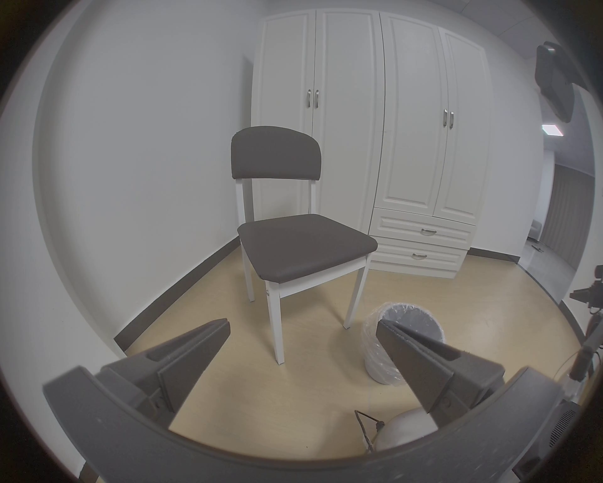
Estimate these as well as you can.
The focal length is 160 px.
The depth of the surface at (167, 185) is 63.2 centimetres.
The depth of the surface at (388, 155) is 78.4 centimetres.
The depth of the surface at (347, 320) is 65.4 centimetres.
The depth of the surface at (426, 273) is 101.1 centimetres.
The depth of the surface at (165, 280) is 68.3 centimetres.
The depth of the surface at (291, 188) is 99.3 centimetres.
The z-distance from the camera to the surface at (324, 377) is 47.7 centimetres.
